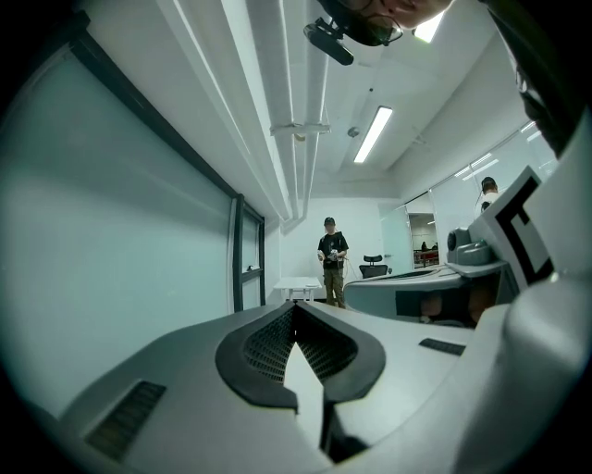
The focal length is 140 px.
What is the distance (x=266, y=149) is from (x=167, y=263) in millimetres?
1110

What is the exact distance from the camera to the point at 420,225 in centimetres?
347.5

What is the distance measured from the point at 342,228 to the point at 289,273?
5.657 ft

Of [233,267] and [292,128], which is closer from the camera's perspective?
[292,128]

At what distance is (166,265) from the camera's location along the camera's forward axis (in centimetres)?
59.1

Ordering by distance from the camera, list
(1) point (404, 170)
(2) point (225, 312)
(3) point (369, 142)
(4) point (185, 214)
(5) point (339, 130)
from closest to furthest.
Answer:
1. (4) point (185, 214)
2. (2) point (225, 312)
3. (3) point (369, 142)
4. (5) point (339, 130)
5. (1) point (404, 170)

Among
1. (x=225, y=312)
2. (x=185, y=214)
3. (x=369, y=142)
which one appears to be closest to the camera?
(x=185, y=214)

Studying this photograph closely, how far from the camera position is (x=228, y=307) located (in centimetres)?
122.0

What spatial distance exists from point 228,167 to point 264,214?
1.284 metres

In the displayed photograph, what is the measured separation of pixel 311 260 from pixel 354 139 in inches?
113.79

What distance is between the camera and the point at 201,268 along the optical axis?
89.2 centimetres

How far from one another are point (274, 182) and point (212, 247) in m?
1.060

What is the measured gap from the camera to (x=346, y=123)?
2.099 metres

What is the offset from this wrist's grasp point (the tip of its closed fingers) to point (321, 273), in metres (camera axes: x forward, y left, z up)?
(3.092, -0.608, -0.835)

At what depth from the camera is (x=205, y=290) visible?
0.918m

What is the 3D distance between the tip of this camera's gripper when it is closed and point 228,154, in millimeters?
1000

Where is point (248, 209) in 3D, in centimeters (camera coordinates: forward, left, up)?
(167.3, 58.3, 32.7)

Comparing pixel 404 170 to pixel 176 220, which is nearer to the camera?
pixel 176 220

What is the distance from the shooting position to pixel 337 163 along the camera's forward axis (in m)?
3.332

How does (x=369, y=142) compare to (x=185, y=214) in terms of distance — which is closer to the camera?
(x=185, y=214)

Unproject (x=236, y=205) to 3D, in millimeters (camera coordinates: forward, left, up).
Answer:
(1395, 622, 327)

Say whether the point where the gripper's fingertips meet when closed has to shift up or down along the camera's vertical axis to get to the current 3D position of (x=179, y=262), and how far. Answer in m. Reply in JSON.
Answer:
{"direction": "down", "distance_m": 0.105}

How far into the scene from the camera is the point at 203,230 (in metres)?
0.944

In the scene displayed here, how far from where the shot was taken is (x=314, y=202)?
353.7 cm

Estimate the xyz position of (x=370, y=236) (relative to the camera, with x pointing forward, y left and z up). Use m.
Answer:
(3.319, -1.917, -0.015)

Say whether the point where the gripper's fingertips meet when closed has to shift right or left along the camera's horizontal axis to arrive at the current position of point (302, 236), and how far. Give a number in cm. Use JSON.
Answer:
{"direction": "right", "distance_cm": 17.9}

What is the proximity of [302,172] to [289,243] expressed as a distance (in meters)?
1.914
